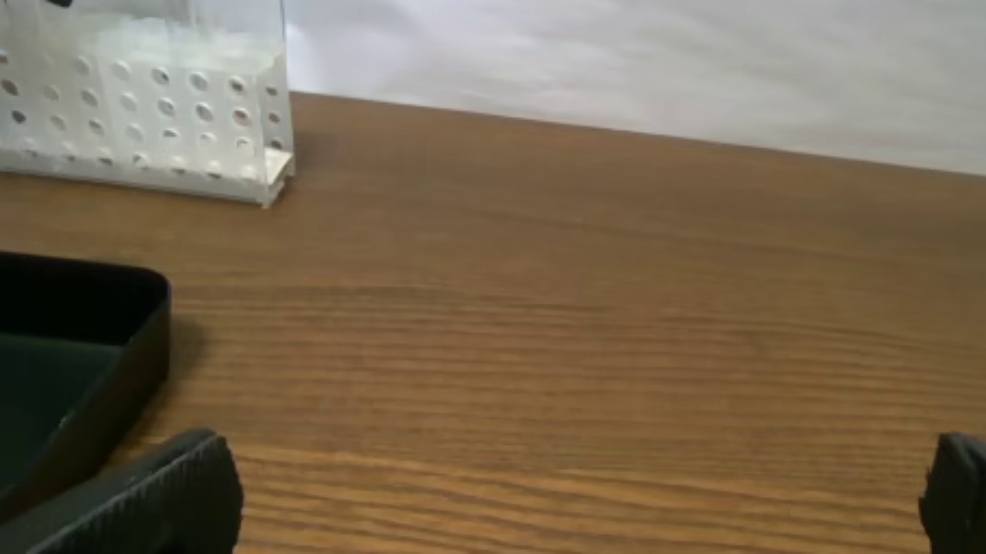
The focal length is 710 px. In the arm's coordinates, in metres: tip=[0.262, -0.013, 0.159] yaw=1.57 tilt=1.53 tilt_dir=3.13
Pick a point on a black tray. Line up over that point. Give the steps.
Black tray: pixel (29, 350)
Spot straight below the gripper: below the image
Error right in the image ≈ -0.235 m
Error up in the image ≈ 0.181 m
Image right, in the arm's axes = (cos(yaw), sin(yaw)) = (cos(1.57), sin(1.57)) = (0.001, 1.000)
Image up, in the arm's axes = (-sin(yaw), cos(yaw)) = (-1.000, 0.001)
Move = error right · image right + error up · image up = -0.235 · (0.001, 1.000) + 0.181 · (-1.000, 0.001) = (-0.181, -0.235) m
Target = tip + move = (0.262, -0.013) + (-0.181, -0.235) = (0.081, -0.248) m
Distance to move = √((-0.181)² + (-0.235)²) = 0.297 m
Lined up to begin with (within 0.02 m)? 0.297 ≥ 0.02, so no
